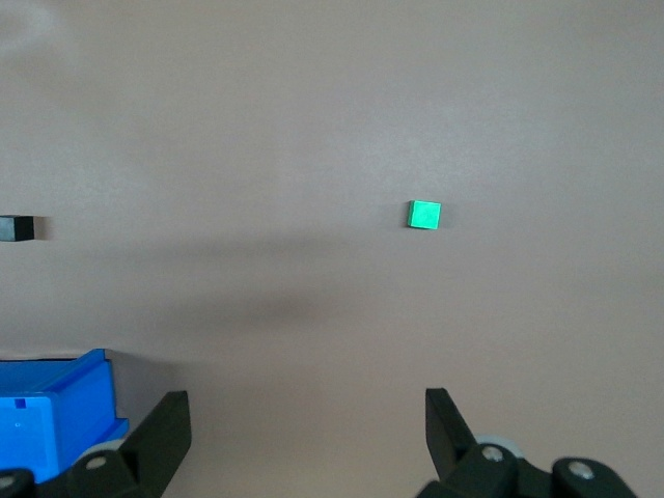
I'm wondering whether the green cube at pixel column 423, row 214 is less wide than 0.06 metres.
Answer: Yes.
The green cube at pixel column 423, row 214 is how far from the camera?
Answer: 53.9 centimetres.
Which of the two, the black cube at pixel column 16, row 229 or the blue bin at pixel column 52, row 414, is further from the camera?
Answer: The black cube.
